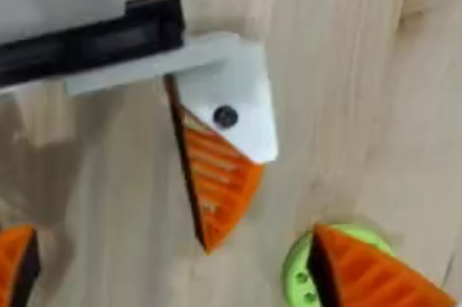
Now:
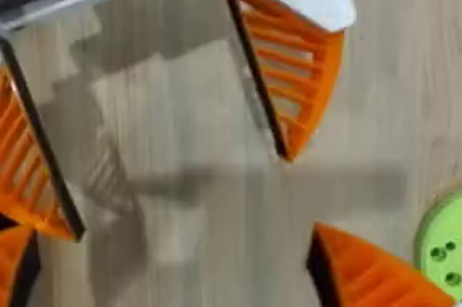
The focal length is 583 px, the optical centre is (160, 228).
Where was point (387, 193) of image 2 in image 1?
[269, 221]
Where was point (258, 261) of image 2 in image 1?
[154, 267]
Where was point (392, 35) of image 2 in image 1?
[294, 89]
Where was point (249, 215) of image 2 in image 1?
[150, 228]
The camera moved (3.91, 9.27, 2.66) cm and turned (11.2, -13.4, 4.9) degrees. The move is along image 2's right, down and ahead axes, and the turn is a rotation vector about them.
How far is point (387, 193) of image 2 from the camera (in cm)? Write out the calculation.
In image 1: (269, 221)
Lens distortion: small
Corrected for the turn = (269, 221) rotated by (-11.2, 13.4, -4.9) degrees = (427, 324)
Shift in y = 324 − 193 = 131 px
Pixels from centre = 324 − 228 = 96 px
Depth = (focal length × move down − pixels from centre × move ahead) ÷ shift = (583 × 9.27 − 96 × 2.66) ÷ 131 = (5404.41 − 255.36) ÷ 131 = 5149.05 ÷ 131 = 39.3 cm
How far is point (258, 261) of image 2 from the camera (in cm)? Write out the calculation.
In image 1: (154, 267)
Lens distortion: small
Corrected for the turn = (154, 267) rotated by (-11.2, 13.4, -4.9) degrees = (304, 382)
Shift in y = 382 − 261 = 121 px
Pixels from centre = 382 − 228 = 154 px
Depth = (focal length × move down − pixels from centre × move ahead) ÷ shift = (583 × 9.27 − 154 × 2.66) ÷ 121 = (5404.41 − 409.64) ÷ 121 = 4994.77 ÷ 121 = 41.3 cm
